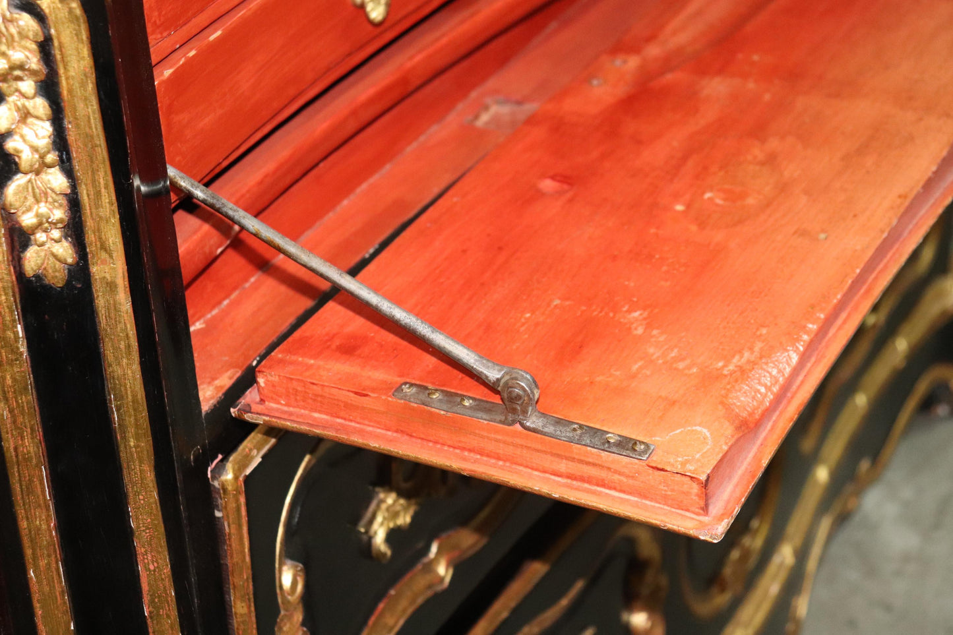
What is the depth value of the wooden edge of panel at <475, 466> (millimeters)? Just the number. 894
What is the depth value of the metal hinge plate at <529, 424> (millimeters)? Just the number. 872
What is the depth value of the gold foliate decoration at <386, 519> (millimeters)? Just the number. 1121
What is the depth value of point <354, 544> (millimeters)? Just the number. 1113
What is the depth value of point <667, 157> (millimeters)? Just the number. 1097
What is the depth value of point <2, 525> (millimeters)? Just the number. 916
